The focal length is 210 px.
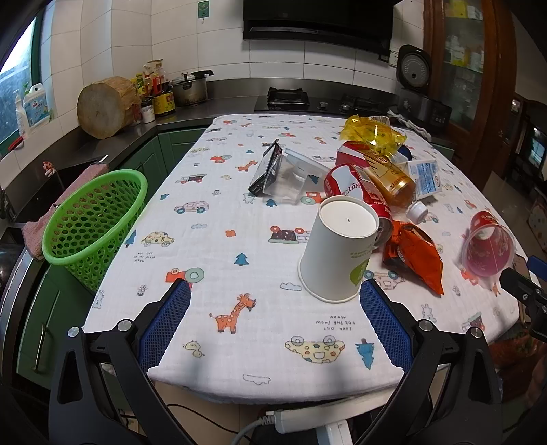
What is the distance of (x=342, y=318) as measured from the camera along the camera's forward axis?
0.589 feet

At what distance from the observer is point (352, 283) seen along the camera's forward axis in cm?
17.9

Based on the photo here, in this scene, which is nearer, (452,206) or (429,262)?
(429,262)

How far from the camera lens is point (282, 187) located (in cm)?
29.7

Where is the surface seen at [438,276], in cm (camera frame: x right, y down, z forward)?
(18.5, 6.2, 18.0)

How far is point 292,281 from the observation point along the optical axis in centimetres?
21.2

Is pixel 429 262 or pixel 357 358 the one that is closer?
pixel 357 358

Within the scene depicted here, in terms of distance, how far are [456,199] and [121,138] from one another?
3.776 ft

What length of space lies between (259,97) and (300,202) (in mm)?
1022

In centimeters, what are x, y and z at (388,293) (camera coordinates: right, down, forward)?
(12.3, 7.8, 19.6)

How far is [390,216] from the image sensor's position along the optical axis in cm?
20.6

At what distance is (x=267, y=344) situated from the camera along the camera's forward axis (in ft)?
0.533

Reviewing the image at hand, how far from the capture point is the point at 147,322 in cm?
6.7

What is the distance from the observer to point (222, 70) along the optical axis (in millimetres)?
1031

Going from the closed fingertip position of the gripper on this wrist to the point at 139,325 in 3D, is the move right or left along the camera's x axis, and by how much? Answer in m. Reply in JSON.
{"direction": "left", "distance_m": 0.055}

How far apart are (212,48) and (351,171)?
1.287 meters

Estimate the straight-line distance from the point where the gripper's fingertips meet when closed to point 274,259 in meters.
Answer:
0.103

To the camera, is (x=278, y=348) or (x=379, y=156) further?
(x=379, y=156)

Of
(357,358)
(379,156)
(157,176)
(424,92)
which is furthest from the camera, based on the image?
(424,92)

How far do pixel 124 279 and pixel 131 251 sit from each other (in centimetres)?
4.5

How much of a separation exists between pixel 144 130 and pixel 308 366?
0.947 m

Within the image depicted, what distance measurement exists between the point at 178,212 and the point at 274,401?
0.891 ft

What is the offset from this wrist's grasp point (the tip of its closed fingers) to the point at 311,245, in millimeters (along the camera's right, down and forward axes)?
(32, -13, 50)

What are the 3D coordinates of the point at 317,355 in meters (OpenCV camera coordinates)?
(0.036, 0.116, 0.154)

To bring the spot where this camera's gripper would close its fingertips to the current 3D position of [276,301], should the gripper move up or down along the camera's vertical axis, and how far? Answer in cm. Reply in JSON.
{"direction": "down", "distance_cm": 4.3}

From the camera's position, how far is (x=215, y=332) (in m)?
0.169

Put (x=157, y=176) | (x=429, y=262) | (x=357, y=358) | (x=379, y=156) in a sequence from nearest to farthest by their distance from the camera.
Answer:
(x=357, y=358), (x=429, y=262), (x=379, y=156), (x=157, y=176)
